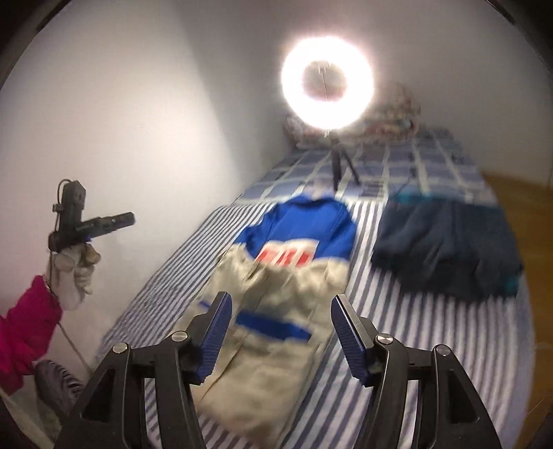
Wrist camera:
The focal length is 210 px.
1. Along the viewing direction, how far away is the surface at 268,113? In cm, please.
Approx. 102.7 centimeters
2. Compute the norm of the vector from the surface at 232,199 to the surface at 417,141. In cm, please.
Approx. 97.8 centimeters
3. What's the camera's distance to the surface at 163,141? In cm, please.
Approx. 62.3 centimeters
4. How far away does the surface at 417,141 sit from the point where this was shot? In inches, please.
Approx. 32.9 inches
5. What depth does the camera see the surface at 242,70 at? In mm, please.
Approx. 825 millimeters
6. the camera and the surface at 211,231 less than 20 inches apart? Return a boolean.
False
